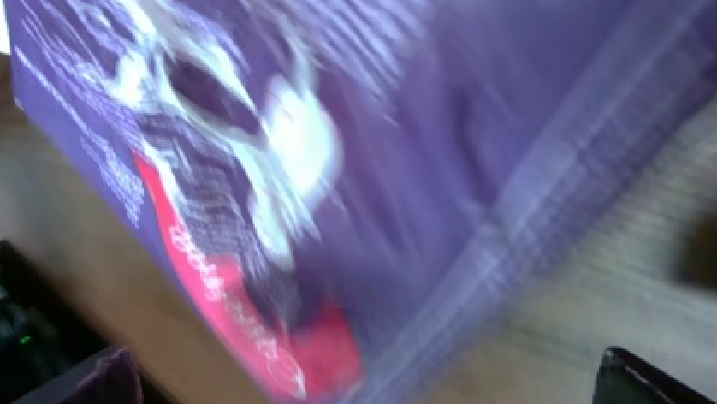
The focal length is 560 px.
Guess how far pixel (165, 69) is from the lens. In m, please.
About 0.092 m.
At what distance from the camera does pixel (115, 23) appear? In m, please.
About 0.094 m.
what depth is pixel (488, 377) at
In m, please.
About 0.153 m.
Looking at this photo, what's the depth of pixel (221, 363)? In m, please.
About 0.277 m.
Tell me how far into the scene pixel (16, 242) sits, measured from the camera. In m, please.
About 0.475 m.
